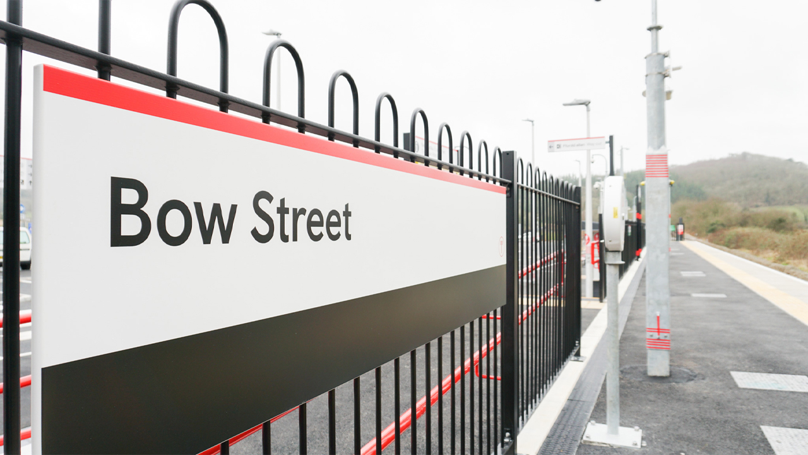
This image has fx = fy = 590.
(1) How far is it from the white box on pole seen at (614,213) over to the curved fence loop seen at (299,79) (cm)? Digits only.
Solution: 234.6
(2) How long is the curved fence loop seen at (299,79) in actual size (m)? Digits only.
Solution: 0.202
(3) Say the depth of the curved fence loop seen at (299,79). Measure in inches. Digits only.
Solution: 51.6
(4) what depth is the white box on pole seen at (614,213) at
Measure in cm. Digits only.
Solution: 319.7
